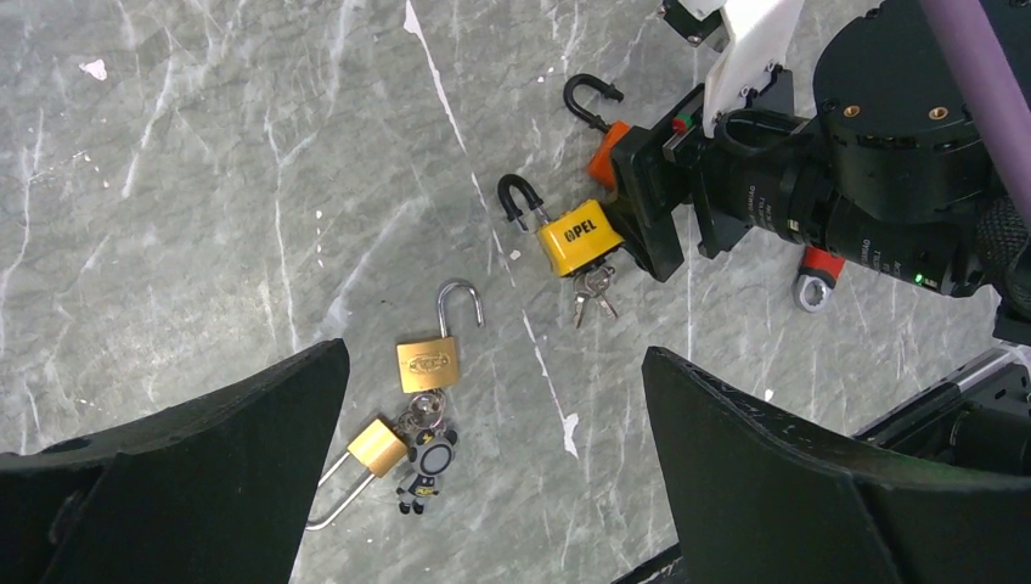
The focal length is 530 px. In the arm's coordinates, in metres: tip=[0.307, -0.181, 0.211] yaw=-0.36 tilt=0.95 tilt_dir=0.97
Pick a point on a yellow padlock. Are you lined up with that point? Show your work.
Yellow padlock: pixel (427, 358)
Spot straight below the gripper: (406, 328)
Error right in the image ≈ 0.011 m
Error up in the image ≈ -0.018 m
Image right, in the arm's axes = (cos(yaw), sin(yaw)) = (cos(-0.36), sin(-0.36)) = (0.936, -0.352)
Image up, in the arm's axes = (-sin(yaw), cos(yaw)) = (0.352, 0.936)
Move = error right × image right + error up × image up = 0.011 × (0.936, -0.352) + (-0.018) × (0.352, 0.936) = (0.004, -0.021) m
Goal = tip + move = (0.307, -0.181) + (0.004, -0.021) = (0.311, -0.202) m
Length of the move = √(0.004² + (-0.021)²) = 0.021 m
Lined up (within 0.02 m)? 0.021 ≥ 0.02, so no
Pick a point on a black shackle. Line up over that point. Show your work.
Black shackle: pixel (581, 79)
Spot straight below the gripper: (406, 328)
Error right in the image ≈ 0.116 m
Error up in the image ≈ 0.173 m
Image right, in the arm's axes = (cos(yaw), sin(yaw)) = (cos(-0.36), sin(-0.36)) = (0.936, -0.352)
Image up, in the arm's axes = (-sin(yaw), cos(yaw)) = (0.352, 0.936)
Move = error right × image right + error up × image up = 0.116 × (0.936, -0.352) + 0.173 × (0.352, 0.936) = (0.169, 0.121) m
Goal = tip + move = (0.307, -0.181) + (0.169, 0.121) = (0.476, -0.060) m
Length of the move = √(0.169² + 0.121²) = 0.208 m
Lined up already (within 0.02 m)? 0.208 ≥ 0.02, so no
